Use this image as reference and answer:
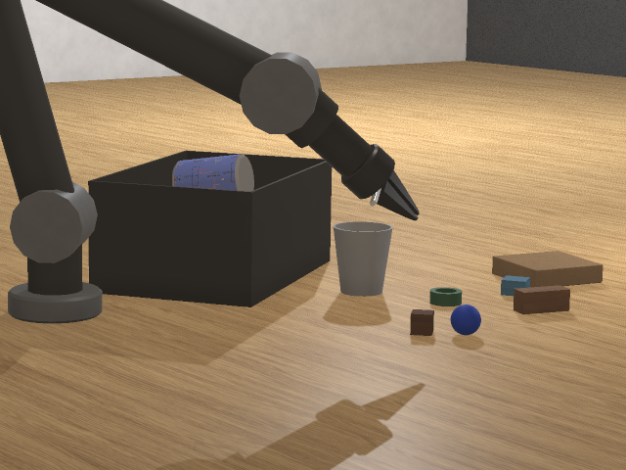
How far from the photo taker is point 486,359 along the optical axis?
225.9 centimetres

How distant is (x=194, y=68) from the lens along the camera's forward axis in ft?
7.622

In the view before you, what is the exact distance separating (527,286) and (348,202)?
89.1cm

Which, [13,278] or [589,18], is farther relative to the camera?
[589,18]

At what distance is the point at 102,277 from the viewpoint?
2.606 metres

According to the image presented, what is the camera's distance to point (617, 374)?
86.49 inches

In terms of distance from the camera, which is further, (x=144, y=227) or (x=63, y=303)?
(x=144, y=227)

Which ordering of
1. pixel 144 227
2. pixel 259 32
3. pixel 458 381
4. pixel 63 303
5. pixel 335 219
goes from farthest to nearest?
pixel 259 32, pixel 335 219, pixel 144 227, pixel 63 303, pixel 458 381

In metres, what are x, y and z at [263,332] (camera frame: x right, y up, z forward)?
(-0.068, -0.134, 2.387)

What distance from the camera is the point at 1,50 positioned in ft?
7.799

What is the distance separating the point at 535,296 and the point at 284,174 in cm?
55.3

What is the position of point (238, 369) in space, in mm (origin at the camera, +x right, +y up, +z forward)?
(-94, -169, 2189)

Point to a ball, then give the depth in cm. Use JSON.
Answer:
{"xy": [466, 319], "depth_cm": 236.9}

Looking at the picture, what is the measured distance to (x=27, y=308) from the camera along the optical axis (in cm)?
241.6

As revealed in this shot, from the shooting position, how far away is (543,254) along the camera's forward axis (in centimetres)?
282.9

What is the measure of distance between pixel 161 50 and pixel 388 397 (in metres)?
0.585

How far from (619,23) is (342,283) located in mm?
4037

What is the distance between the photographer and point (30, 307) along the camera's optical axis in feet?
7.918
